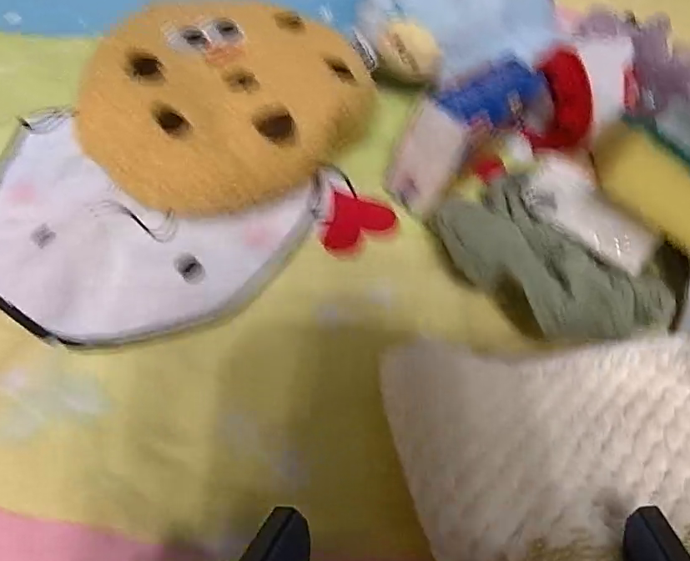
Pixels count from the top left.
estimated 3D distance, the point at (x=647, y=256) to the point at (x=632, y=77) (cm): 10.2
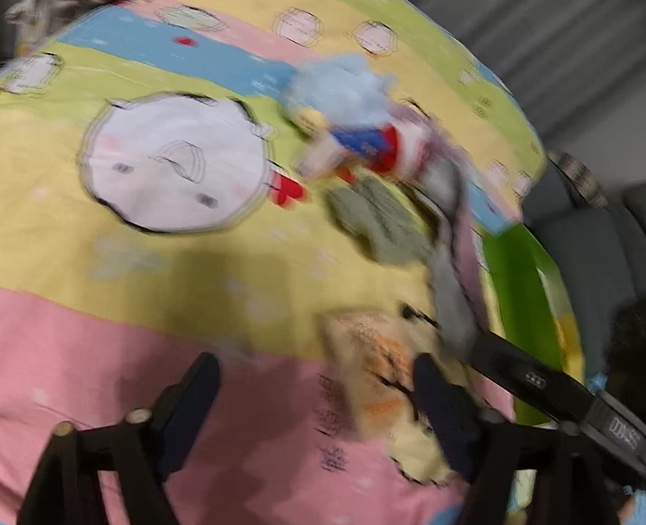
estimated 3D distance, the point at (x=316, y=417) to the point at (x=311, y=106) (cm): 23.2
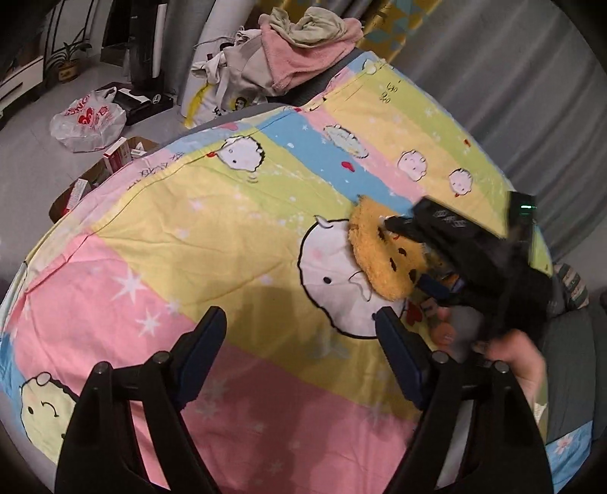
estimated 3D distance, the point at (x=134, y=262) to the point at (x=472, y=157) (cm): 67.3
